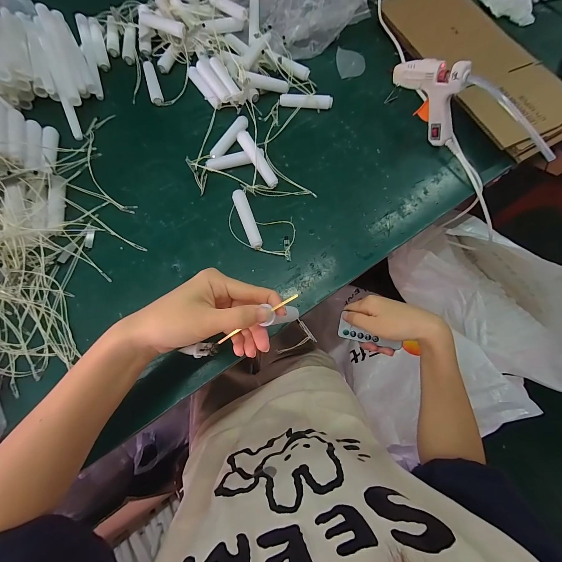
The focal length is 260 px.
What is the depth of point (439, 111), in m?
0.41
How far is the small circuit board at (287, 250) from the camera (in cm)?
37.7
